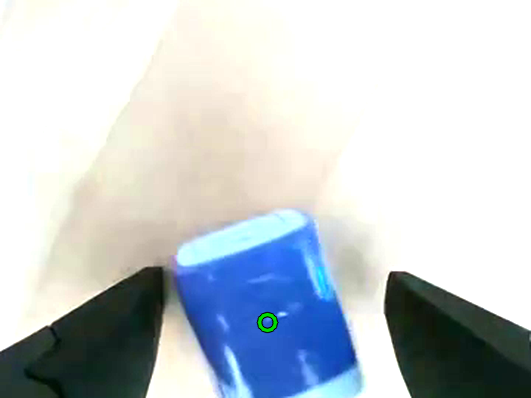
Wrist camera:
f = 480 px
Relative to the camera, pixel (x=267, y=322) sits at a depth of 3 in.
